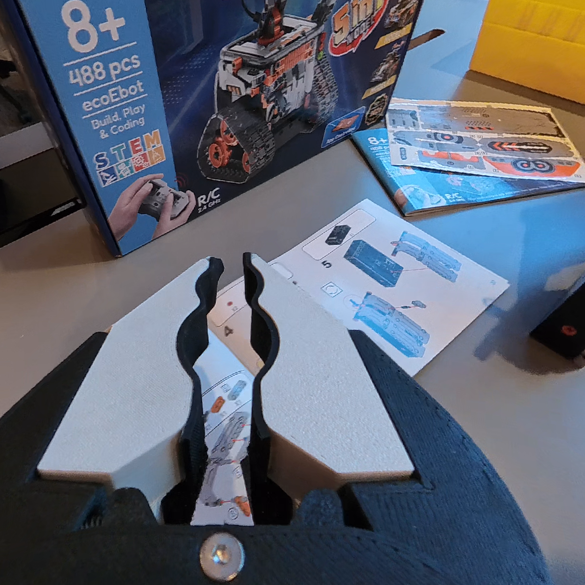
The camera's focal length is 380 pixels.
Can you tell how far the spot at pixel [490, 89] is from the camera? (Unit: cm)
47.7 cm, roughly.

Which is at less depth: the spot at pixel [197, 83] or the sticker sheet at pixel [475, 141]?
The spot at pixel [197, 83] is nearer the lens.

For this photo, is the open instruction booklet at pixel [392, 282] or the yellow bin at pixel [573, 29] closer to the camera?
The closer one is the open instruction booklet.

